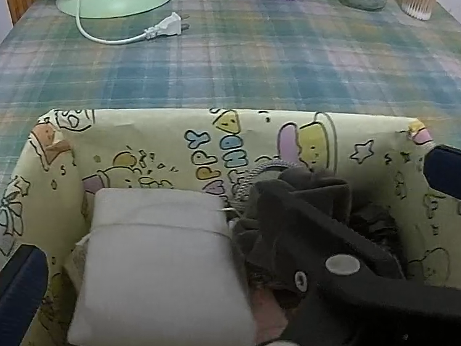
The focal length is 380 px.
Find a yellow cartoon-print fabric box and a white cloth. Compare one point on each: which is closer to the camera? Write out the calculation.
Yellow cartoon-print fabric box: pixel (79, 152), depth ≈ 18.6 cm
White cloth: pixel (164, 289), depth ≈ 13.2 cm
Depths: 13.2 < 18.6
Closer: white cloth
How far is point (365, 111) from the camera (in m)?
0.331
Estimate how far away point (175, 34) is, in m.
0.428
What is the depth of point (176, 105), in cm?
33.6
